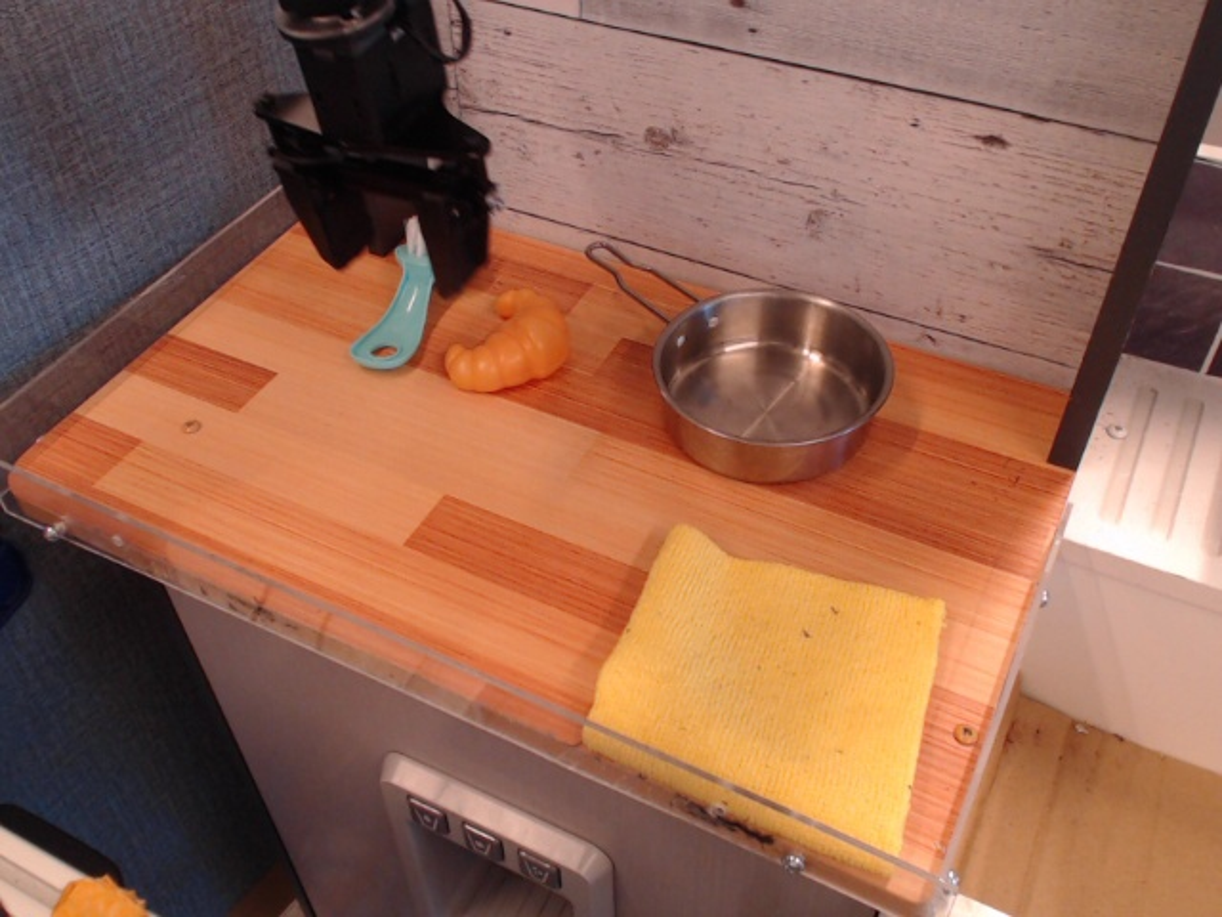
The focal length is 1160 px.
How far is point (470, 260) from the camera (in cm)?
45.8
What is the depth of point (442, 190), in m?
0.417
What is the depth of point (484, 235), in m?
0.452
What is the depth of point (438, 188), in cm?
41.7
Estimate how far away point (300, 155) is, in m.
0.443
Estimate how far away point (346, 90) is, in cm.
40.2
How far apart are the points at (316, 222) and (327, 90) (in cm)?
6.5
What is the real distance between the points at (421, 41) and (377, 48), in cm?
2.5
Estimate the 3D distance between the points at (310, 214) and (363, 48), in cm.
8.4
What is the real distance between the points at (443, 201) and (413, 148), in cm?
2.1
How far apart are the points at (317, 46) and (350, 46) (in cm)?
1.1
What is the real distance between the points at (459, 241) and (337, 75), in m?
0.071
